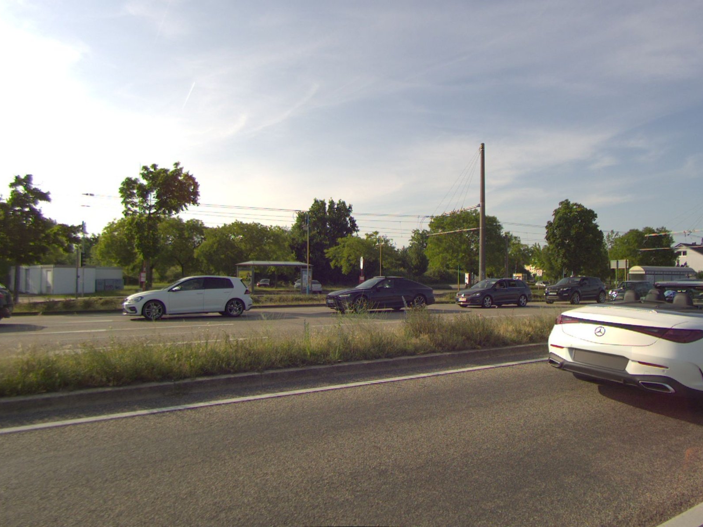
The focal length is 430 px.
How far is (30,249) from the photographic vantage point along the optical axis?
22124 mm

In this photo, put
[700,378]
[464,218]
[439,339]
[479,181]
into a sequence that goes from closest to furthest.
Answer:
[700,378], [439,339], [479,181], [464,218]

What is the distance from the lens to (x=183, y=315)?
580 inches

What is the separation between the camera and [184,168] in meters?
20.5

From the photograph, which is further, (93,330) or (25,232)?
(25,232)

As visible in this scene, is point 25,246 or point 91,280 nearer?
point 25,246

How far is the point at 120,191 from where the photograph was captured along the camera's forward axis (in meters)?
20.0

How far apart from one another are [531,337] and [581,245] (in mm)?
30601

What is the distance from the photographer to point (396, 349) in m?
6.75

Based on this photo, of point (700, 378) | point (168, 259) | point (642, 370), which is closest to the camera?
point (642, 370)

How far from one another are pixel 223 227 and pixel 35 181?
24.9 meters

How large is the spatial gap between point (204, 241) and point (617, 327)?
44.0m

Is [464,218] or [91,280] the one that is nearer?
[91,280]

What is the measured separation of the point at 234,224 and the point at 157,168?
25.1 meters

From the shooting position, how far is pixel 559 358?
13.3ft

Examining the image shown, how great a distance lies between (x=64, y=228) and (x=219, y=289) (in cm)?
1353

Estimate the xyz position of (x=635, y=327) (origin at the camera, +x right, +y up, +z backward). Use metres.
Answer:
(2.71, -0.59, -4.08)

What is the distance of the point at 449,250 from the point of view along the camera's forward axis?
50.2 m

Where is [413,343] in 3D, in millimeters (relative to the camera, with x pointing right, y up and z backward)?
(1008, -1251, -6996)

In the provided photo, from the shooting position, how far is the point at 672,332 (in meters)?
4.16

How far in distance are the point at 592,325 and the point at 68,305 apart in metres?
21.0

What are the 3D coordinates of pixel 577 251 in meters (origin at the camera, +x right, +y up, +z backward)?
(17.36, 0.88, -33.05)

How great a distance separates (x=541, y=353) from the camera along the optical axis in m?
4.22
